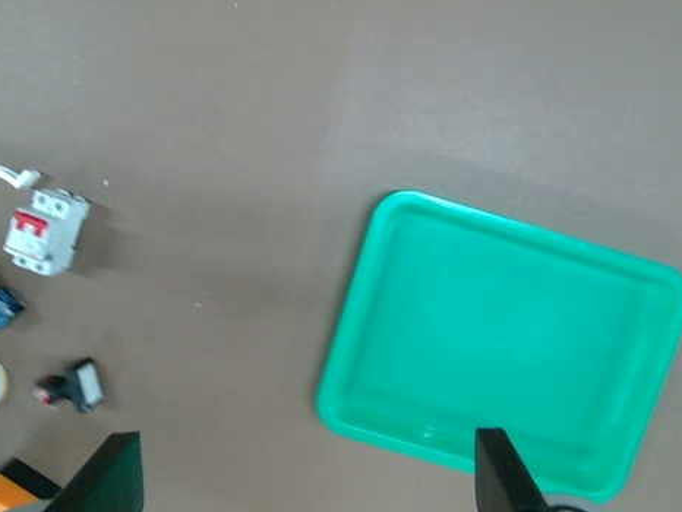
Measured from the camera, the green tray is 59cm away.
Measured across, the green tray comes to 33cm.
